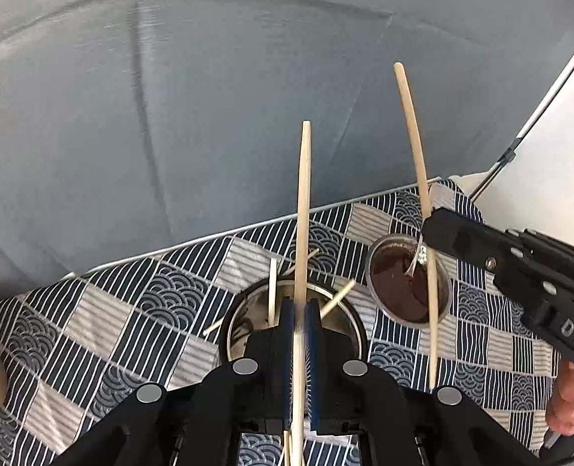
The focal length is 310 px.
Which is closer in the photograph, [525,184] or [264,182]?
[264,182]

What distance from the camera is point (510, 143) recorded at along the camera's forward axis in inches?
24.08

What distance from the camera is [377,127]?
13.83 inches

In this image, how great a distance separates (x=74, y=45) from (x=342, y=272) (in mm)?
408

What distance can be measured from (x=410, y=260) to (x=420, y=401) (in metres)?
0.408

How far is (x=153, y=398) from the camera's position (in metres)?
0.064

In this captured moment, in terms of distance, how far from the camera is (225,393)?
0.222 feet

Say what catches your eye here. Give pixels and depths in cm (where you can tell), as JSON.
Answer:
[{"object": "steel cup", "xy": [243, 321], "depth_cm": 21.2}, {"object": "grey-blue backdrop", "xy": [198, 81], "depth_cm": 20.4}, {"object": "pale wooden chopstick", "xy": [303, 206]}]

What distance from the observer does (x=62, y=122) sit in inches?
6.72

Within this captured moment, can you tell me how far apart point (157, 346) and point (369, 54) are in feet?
1.253

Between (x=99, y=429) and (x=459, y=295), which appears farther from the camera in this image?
(x=459, y=295)

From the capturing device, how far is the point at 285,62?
22.0 centimetres

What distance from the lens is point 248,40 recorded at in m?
0.190

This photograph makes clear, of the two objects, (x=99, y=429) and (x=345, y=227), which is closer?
(x=99, y=429)

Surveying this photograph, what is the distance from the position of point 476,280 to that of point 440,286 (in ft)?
0.437

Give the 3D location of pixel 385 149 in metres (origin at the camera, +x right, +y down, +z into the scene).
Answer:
(0.138, -0.117, 0.404)

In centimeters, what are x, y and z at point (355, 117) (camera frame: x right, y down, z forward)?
(7.5, -12.8, 31.6)

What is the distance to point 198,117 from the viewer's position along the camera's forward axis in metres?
0.233
